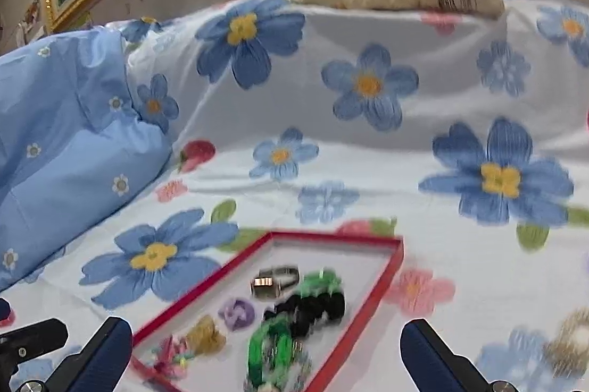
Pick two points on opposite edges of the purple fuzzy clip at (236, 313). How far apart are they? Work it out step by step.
Real span ≈ 3.8 cm
Endpoints: (224, 322), (251, 304)
Span in the image = √((251 − 224)² + (322 − 304)²) = 32 px
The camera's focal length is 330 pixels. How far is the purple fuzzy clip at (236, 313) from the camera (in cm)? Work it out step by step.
Distance = focal length × real span ÷ span in the image = 330 × 3.8 ÷ 32 = 39.2 cm
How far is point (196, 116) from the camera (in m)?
0.765
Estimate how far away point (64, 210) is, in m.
0.632
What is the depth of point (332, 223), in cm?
50.9
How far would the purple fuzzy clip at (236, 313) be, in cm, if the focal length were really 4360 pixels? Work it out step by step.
Distance = focal length × real span ÷ span in the image = 4360 × 3.8 ÷ 32 = 517.8 cm
